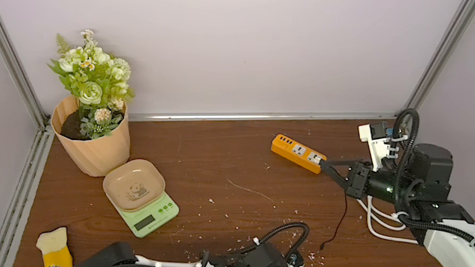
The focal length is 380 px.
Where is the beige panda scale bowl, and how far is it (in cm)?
(134, 183), 102.9 cm
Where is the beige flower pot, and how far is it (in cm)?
(110, 154), 99.2 cm
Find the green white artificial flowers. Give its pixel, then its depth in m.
(100, 82), 0.940 m
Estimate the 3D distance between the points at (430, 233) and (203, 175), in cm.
62.0
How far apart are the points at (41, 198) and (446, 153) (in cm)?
95.9
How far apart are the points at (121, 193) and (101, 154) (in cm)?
11.6
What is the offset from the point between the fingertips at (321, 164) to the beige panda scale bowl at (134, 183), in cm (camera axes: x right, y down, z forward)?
-43.0, 5.9, 23.5
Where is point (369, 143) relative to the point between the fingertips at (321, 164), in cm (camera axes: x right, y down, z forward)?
6.6, -4.3, -7.3
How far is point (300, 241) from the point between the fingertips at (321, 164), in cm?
16.8
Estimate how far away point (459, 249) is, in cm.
52.9
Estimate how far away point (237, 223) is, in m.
0.994
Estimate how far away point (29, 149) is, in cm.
122.6
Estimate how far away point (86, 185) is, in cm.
108.8
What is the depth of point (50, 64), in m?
0.943
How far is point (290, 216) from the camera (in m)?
1.008
